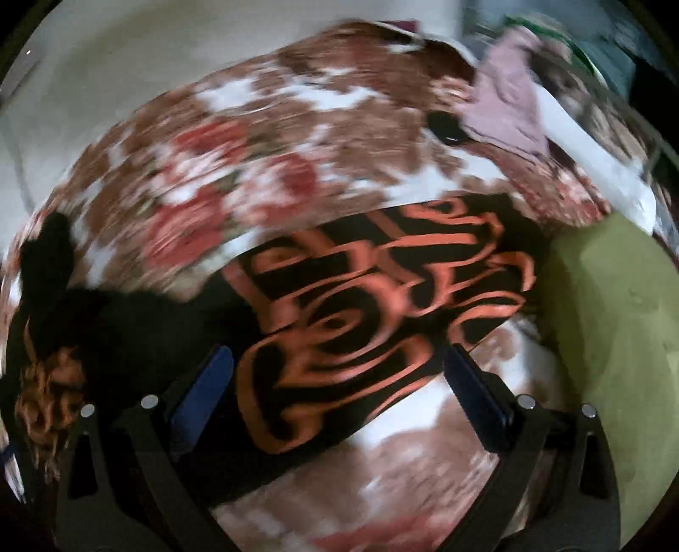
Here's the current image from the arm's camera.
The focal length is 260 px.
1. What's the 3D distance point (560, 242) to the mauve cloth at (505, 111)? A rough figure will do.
~320 millimetres
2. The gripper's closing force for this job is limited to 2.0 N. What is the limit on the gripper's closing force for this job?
The closing force is limited to 2.0 N.
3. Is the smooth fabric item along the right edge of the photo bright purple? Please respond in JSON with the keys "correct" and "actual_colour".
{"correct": false, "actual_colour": "olive green"}
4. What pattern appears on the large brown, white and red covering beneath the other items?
The covering has a floral pattern.
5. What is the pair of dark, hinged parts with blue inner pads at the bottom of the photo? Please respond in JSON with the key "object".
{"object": "gripper fingers"}
